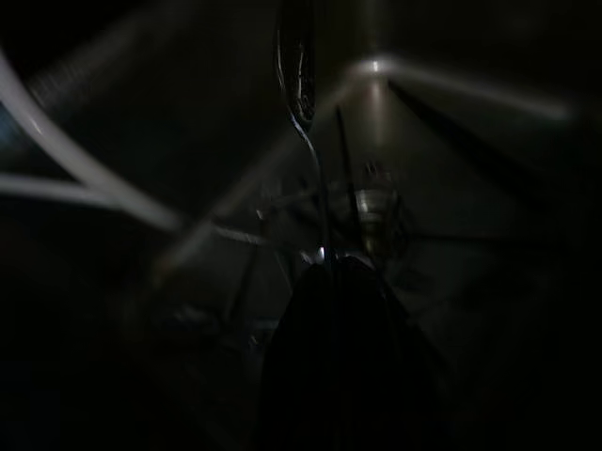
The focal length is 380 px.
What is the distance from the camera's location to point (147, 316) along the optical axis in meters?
0.377

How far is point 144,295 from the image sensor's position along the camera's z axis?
0.386m

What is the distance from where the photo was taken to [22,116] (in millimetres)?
157

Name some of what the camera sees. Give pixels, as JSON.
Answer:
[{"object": "spoon", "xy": [295, 69]}]

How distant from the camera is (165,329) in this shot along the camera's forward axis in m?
0.372

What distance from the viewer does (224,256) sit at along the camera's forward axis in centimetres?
41.4

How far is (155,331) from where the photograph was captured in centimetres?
37.0
